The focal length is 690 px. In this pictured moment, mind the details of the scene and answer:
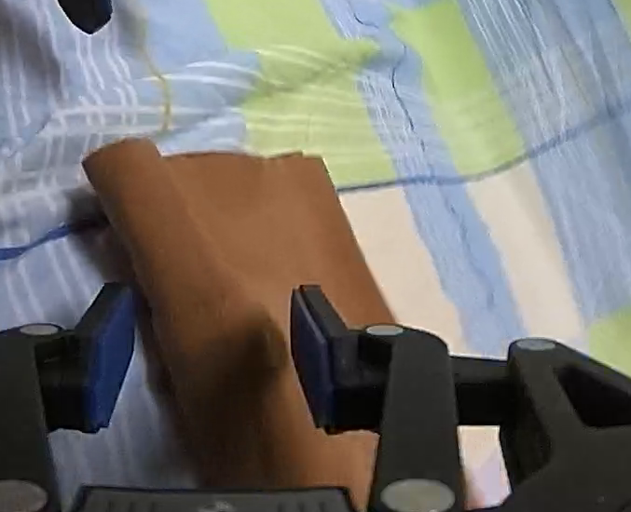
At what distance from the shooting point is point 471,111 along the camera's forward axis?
631 mm

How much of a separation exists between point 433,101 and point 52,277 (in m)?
0.45

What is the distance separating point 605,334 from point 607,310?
0.02 m

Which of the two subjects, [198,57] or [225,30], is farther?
[225,30]

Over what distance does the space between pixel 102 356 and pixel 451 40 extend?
59.7 cm

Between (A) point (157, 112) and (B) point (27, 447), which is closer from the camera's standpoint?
(B) point (27, 447)

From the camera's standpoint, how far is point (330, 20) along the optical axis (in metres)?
0.41

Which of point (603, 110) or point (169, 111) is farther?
point (603, 110)

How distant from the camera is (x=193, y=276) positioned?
157mm

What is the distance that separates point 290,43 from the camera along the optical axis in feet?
1.11

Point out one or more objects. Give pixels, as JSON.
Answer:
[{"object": "brown garment", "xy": [222, 241]}]

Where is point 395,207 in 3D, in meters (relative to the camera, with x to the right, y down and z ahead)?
(0.044, -0.026, 0.377)

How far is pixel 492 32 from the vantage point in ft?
2.06

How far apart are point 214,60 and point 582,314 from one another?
495mm

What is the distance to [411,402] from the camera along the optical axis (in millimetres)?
83

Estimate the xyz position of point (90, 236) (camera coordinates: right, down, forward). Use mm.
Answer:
(-60, -4, 179)

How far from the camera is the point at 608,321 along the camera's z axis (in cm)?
62.9

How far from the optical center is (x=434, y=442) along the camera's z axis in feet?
0.24
